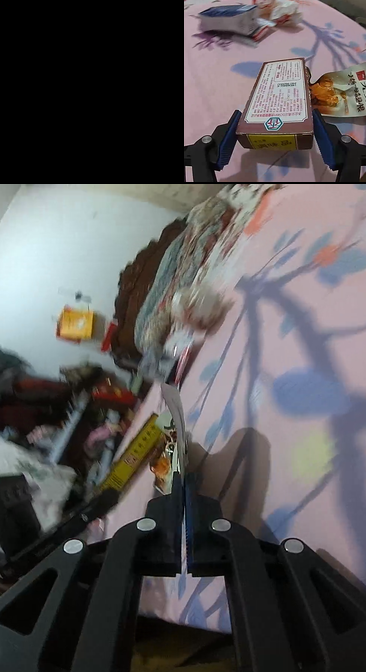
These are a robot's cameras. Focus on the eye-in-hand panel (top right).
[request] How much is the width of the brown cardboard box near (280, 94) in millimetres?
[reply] About 51 mm across.
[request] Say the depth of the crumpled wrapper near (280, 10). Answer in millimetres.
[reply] Roughly 266 mm from the viewpoint.
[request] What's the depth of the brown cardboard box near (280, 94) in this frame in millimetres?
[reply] 112 mm.
